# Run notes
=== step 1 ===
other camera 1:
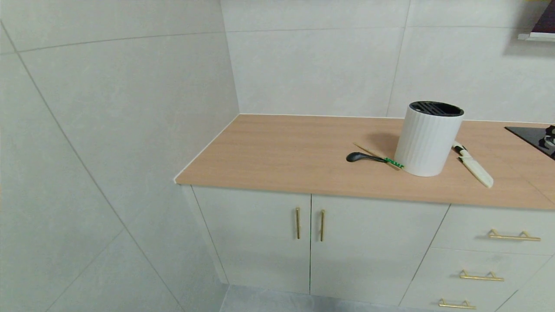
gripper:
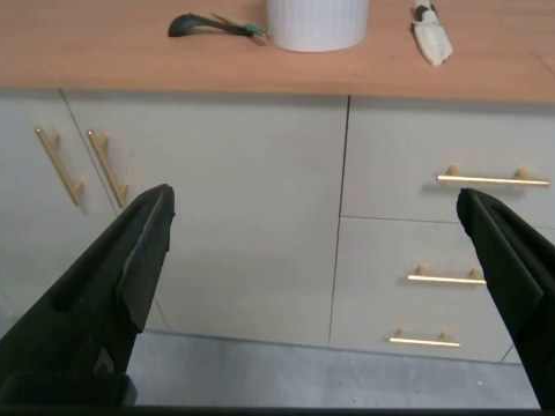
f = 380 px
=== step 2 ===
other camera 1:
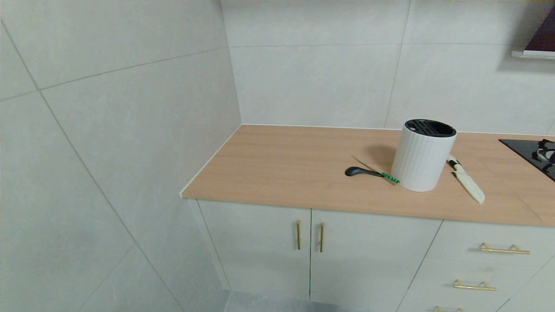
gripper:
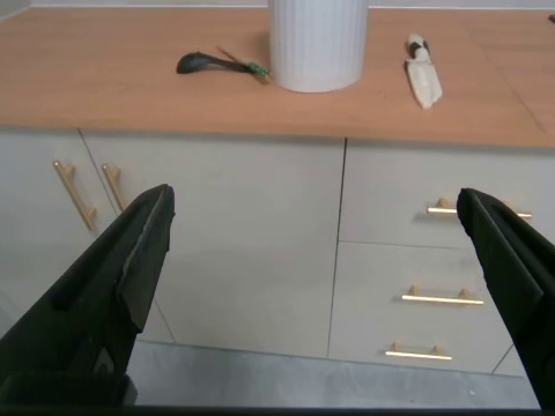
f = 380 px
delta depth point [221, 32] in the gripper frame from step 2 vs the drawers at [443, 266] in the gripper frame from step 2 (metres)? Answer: ~0.129m.
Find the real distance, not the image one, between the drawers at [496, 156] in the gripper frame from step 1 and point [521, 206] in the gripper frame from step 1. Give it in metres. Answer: ~0.114m.
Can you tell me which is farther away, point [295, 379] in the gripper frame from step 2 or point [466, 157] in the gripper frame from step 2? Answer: Point [295, 379] in the gripper frame from step 2.
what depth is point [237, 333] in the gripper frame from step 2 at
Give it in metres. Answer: ~0.946m.
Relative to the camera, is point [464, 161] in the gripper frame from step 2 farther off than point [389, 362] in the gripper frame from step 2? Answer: No.
